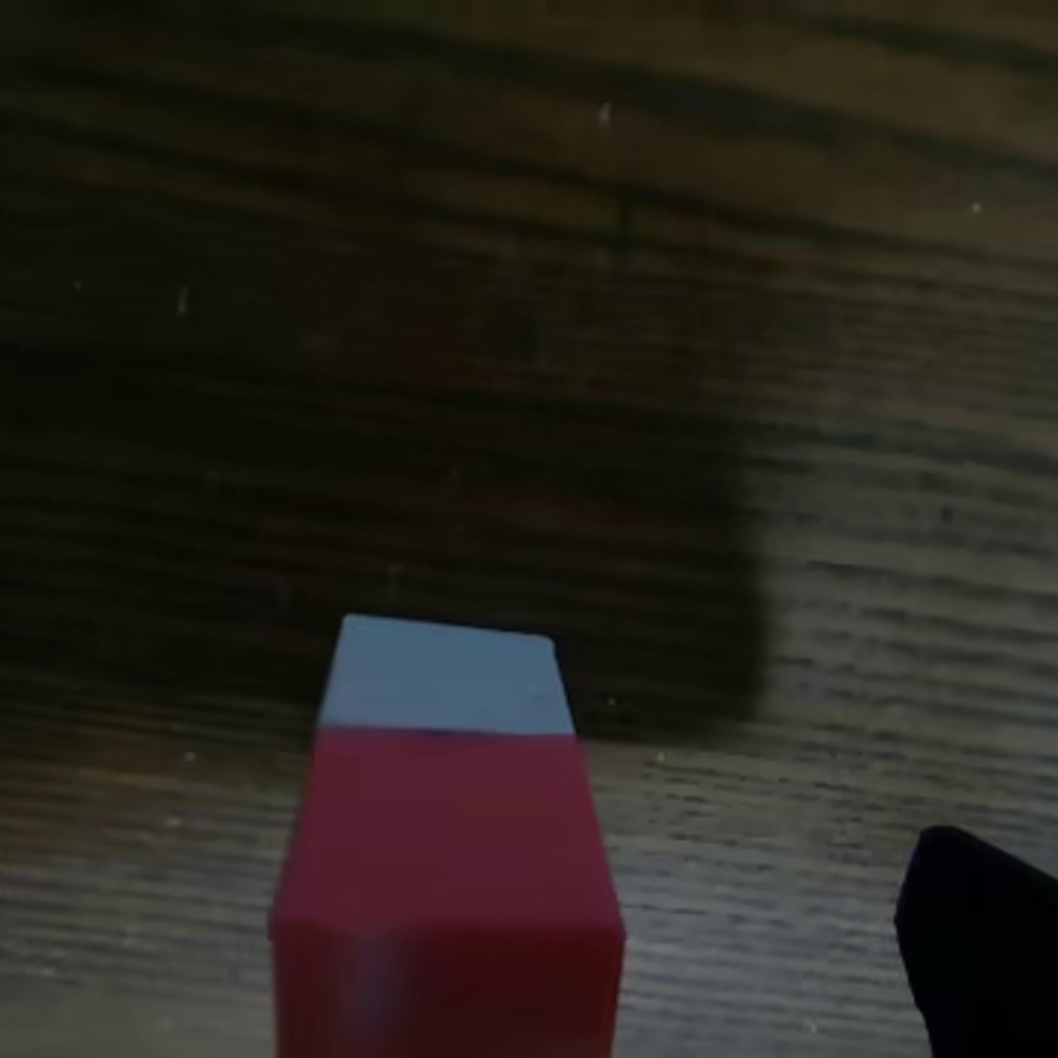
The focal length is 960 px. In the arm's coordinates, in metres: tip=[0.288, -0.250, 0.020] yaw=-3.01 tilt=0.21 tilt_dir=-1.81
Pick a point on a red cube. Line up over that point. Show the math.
Red cube: pixel (445, 865)
Spot straight below the gripper: (428, 753)
Error right in the picture ~ 0.000 m
Error up in the picture ~ 0.016 m (measured parallel to the ground, though from here the point appears below the landing spot)
Picture right, in the arm's axes = (cos(yaw), sin(yaw)) = (cos(-3.01), sin(-3.01)) = (-0.991, -0.131)
Picture up, in the arm's axes = (-sin(yaw), cos(yaw)) = (0.131, -0.991)
Move = error right * picture right + error up * picture up = 0.000 * (-0.991, -0.131) + 0.016 * (0.131, -0.991) = (0.002, -0.016) m
Goal = tip + move = (0.288, -0.250) + (0.002, -0.016) = (0.290, -0.266) m
Length of the move = sqrt(0.002**2 + (-0.016)**2) = 0.016 m
Lined up to begin with (within 0.02 m)? 0.016 < 0.02, so yes
